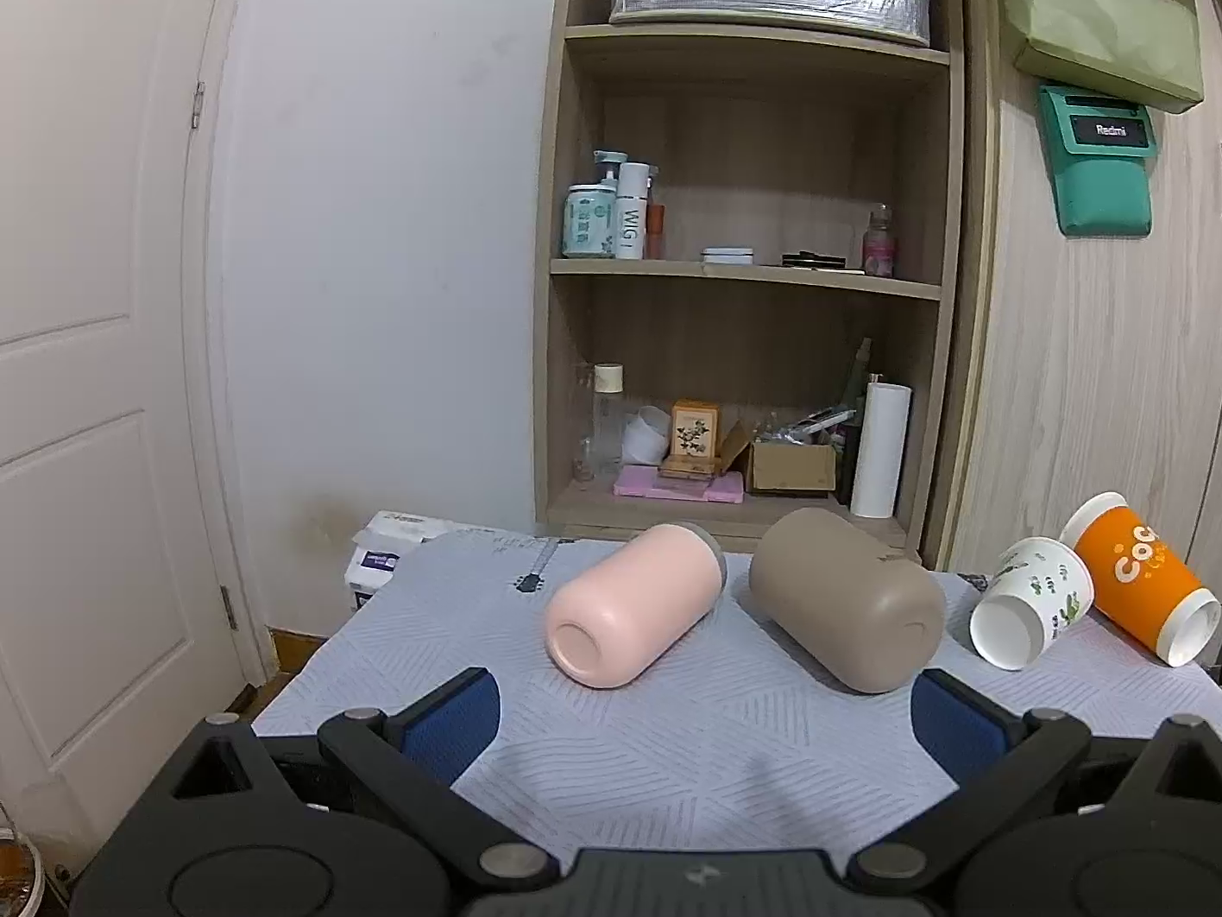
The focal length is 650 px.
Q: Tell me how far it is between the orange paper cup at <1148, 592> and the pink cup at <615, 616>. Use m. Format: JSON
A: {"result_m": 0.364}
